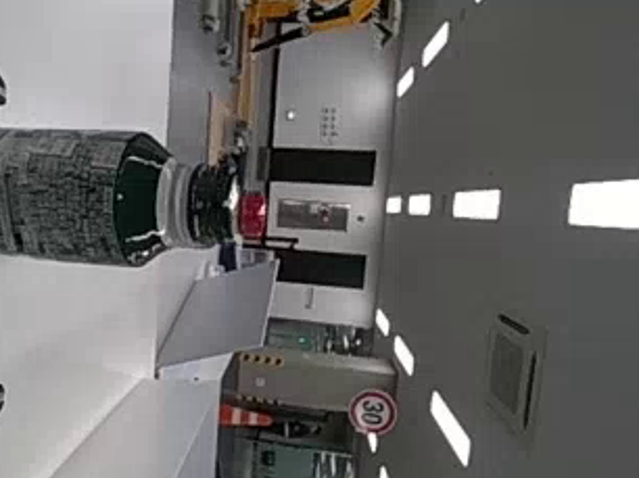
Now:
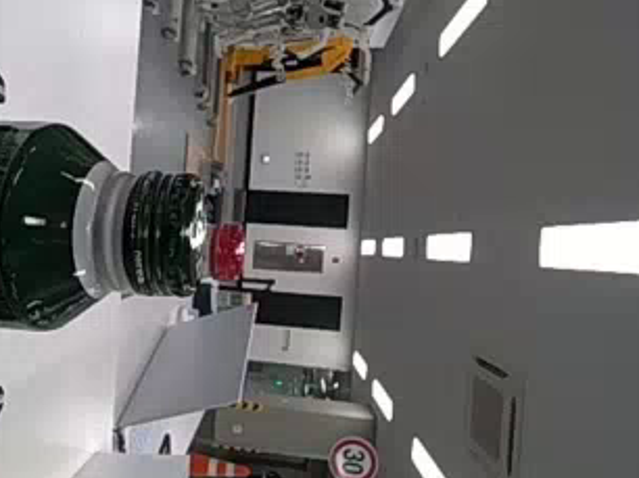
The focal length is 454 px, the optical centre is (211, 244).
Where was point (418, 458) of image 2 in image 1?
[437, 410]
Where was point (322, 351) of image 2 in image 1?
[345, 309]
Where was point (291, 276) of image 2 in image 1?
[314, 234]
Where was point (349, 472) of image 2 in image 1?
[368, 422]
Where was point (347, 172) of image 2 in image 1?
[375, 127]
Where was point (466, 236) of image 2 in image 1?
[494, 194]
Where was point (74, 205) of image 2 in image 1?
[156, 187]
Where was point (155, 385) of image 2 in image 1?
[185, 333]
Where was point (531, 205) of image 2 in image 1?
[563, 161]
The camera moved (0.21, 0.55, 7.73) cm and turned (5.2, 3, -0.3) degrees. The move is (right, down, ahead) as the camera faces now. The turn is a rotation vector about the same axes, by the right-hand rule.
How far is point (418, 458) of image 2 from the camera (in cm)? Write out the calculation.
Same point in image 1: (437, 410)
Lens distortion: small
Without the rotation = (437, 410) rotated by (-5.2, -3, 0.3) degrees = (415, 455)
Shift in x = 415 − 418 = -3 px, too small to triangulate
Depth by eye ≈ 519.0 cm
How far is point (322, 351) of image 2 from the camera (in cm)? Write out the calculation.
Same point in image 1: (345, 309)
Lens distortion: small
Without the rotation = (345, 309) rotated by (-5.2, -3, 0.3) degrees = (321, 351)
Shift in x = 321 − 322 = -1 px, too small to triangulate
Depth by eye ≈ 1038.0 cm
